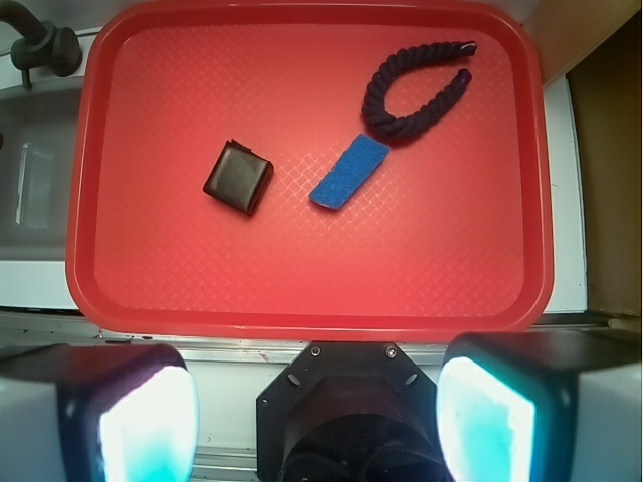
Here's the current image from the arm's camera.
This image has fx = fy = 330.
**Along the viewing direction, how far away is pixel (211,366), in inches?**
Close to 9.9 inches.

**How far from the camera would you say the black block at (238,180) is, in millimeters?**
The black block at (238,180) sits about 239 millimeters away.

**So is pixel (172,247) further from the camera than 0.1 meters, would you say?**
yes

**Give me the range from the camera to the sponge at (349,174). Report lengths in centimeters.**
It's roughly 24.6 centimeters from the lens.

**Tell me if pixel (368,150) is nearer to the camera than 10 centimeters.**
no

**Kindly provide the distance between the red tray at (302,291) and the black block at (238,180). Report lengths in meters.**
Somewhere around 0.095 meters.

